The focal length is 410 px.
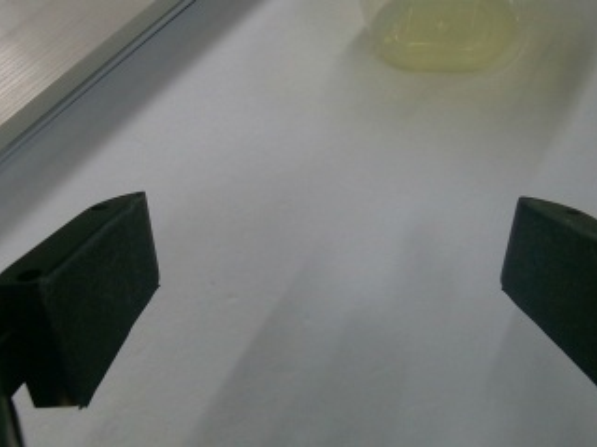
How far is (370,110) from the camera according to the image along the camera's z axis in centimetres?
18.3

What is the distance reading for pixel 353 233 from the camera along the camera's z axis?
152 mm

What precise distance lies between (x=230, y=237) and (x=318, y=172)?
45 mm

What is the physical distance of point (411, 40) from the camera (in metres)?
0.203

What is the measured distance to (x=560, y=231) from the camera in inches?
3.13

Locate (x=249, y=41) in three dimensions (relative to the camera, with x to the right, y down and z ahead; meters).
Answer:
(-0.027, -0.100, 0.222)

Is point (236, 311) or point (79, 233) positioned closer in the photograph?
point (79, 233)

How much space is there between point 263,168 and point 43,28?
0.556 ft

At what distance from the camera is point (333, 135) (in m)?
0.178

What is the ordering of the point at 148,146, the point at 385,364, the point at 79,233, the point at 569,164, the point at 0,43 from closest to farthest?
the point at 79,233 < the point at 385,364 < the point at 569,164 < the point at 148,146 < the point at 0,43

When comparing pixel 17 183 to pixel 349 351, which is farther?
pixel 17 183

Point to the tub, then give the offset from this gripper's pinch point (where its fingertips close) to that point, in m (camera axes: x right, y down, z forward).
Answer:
(443, 30), offset (0.062, -0.099, 0.091)

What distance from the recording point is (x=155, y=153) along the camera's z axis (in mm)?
188

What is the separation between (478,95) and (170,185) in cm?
14.1

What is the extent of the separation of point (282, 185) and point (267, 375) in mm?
75

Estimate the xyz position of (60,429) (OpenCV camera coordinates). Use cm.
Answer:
(-7.7, 6.7, 13.0)

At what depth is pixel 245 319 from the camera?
0.461 ft

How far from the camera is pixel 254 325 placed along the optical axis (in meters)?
0.139
